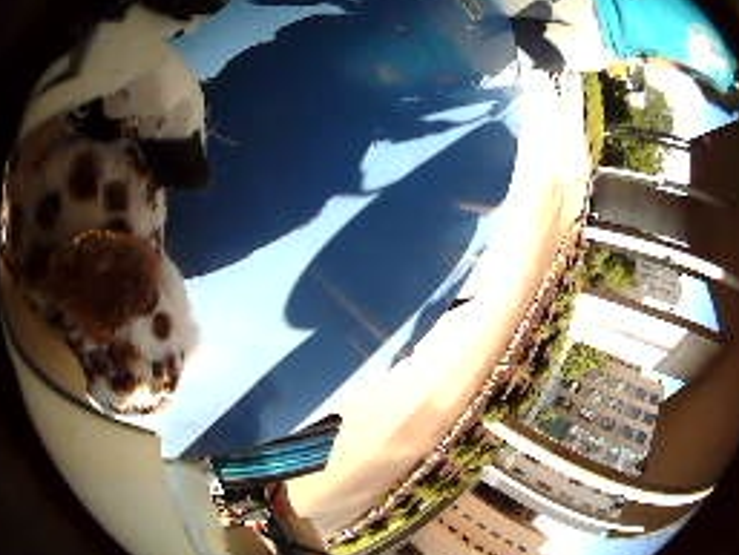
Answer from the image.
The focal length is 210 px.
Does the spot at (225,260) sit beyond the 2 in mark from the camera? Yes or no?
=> Yes.
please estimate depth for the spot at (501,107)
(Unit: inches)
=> 10.0 in.
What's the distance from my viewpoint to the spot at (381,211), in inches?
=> 7.9 in.
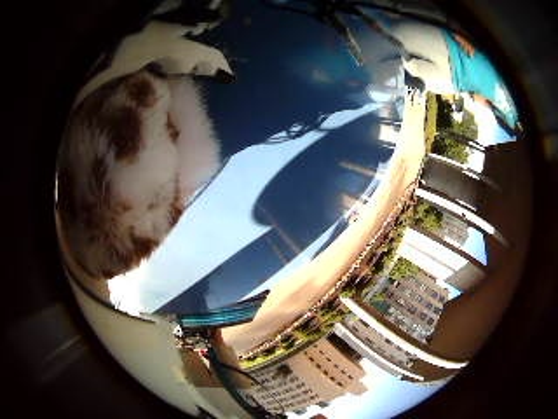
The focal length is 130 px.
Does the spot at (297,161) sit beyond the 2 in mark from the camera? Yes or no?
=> Yes.
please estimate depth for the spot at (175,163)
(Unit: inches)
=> 2.8 in.
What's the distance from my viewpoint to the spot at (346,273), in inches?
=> 140.4 in.
